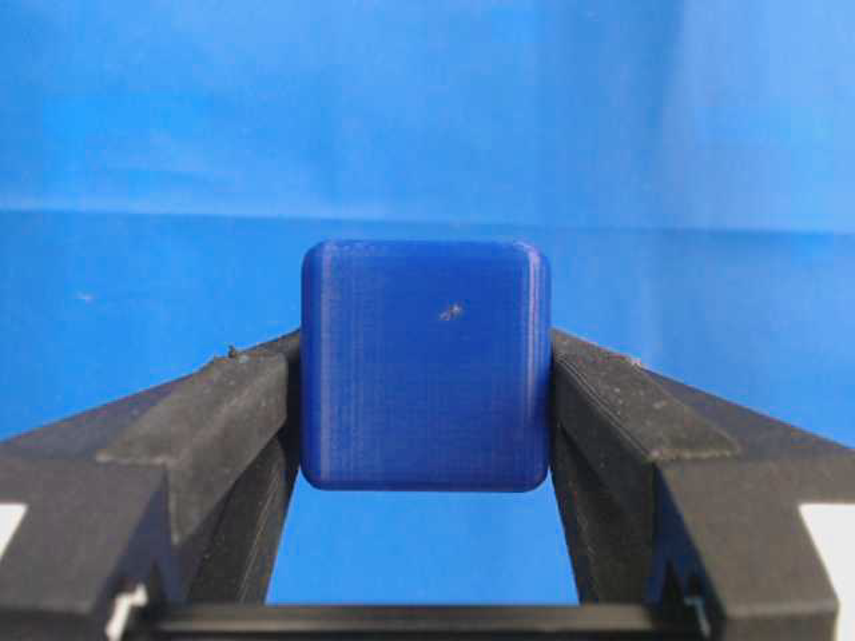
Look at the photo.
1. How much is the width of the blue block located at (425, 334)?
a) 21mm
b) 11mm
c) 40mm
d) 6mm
c
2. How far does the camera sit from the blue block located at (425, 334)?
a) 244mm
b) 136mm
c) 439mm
b
